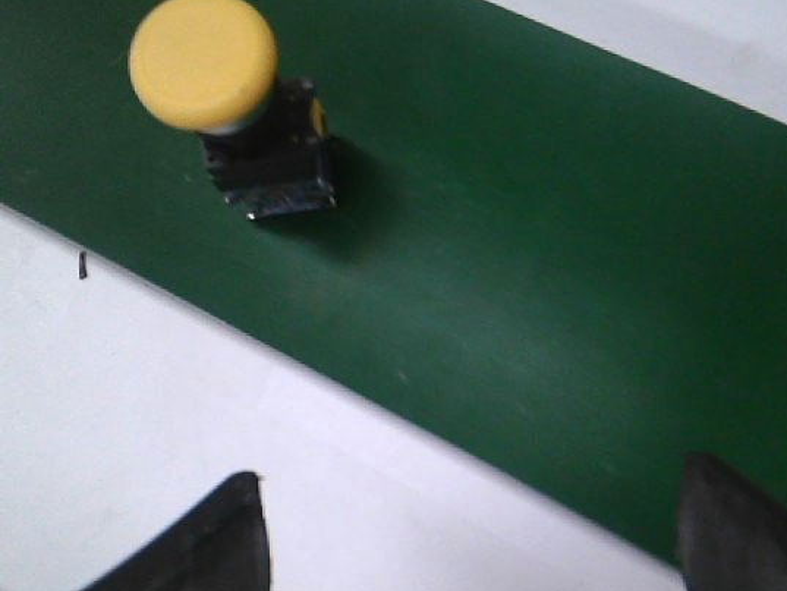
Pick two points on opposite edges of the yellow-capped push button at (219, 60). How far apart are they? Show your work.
Real span ≈ 3.9 cm
Opposite edges: (129, 60), (276, 60)
Apparent span = 276 - 129 = 147 px
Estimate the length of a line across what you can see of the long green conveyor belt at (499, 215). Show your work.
Real span ≈ 14.9 cm
Opposite edges: (414, 421), (572, 40)
Apparent span = √((572 - 414)² + (421 - 40)²) = 412 px
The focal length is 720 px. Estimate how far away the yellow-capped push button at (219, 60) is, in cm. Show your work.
Distance = focal length × real span / apparent span = 720 × 3.9 / 147 = 19.1 cm
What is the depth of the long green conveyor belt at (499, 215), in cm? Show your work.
Distance = focal length × real span / apparent span = 720 × 14.9 / 412 = 26.0 cm
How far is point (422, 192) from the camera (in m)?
0.256
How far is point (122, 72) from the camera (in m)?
0.276
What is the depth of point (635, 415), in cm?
23.4
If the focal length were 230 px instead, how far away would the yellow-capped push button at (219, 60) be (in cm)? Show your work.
Distance = focal length × real span / apparent span = 230 × 3.9 / 147 = 6.1 cm
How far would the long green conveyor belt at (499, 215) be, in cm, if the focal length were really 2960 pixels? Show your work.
Distance = focal length × real span / apparent span = 2960 × 14.9 / 412 = 107.0 cm
